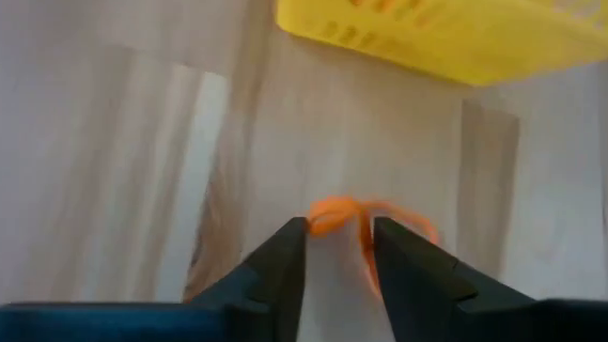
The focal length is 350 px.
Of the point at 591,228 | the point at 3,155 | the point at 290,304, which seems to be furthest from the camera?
the point at 591,228

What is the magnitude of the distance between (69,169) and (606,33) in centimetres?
14.9

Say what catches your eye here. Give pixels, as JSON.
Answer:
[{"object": "thin orange rubber band", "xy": [344, 215]}]

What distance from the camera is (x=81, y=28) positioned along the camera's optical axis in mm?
105

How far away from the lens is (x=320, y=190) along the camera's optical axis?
11.8 centimetres

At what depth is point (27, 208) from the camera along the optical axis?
93mm

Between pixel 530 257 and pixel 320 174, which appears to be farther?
pixel 530 257

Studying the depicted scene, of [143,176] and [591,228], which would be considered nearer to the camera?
[143,176]

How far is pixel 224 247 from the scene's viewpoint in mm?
106

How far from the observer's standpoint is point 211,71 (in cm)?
11.5

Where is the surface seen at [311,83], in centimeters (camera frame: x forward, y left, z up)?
(12.4, -0.3, 3.1)

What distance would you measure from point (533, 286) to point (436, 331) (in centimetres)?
10.2

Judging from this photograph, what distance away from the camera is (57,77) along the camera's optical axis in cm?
10.1

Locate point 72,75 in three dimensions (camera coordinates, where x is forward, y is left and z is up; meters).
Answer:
(0.102, 0.068, 0.028)

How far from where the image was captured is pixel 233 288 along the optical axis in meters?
0.062

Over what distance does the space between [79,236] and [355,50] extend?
11.0 cm

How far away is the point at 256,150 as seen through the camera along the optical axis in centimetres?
11.4

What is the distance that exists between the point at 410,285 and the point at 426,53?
0.078 meters
